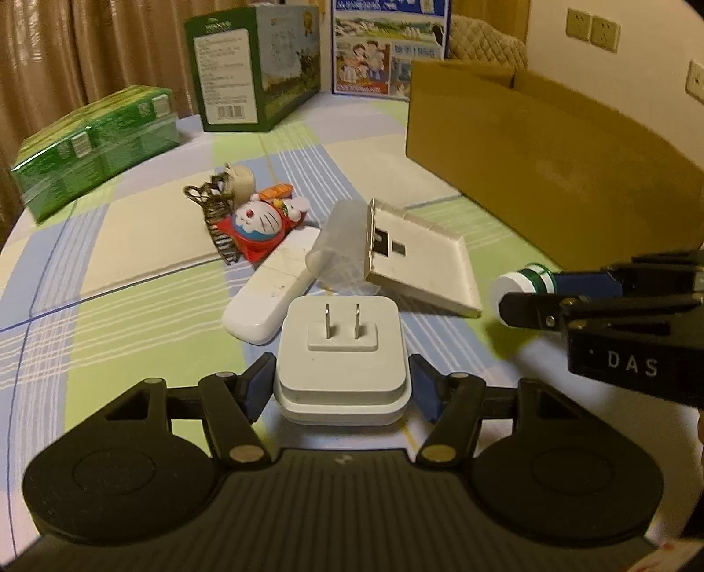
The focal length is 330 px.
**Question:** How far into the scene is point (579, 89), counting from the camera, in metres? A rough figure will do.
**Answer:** 0.61 metres

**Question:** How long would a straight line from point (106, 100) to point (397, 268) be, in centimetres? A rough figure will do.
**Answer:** 59 centimetres

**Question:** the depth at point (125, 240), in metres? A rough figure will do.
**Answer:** 0.28 metres

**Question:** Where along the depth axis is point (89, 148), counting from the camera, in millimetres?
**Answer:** 323 millimetres

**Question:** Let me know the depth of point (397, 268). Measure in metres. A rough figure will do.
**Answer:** 0.21 metres

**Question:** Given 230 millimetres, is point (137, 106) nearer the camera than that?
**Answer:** no

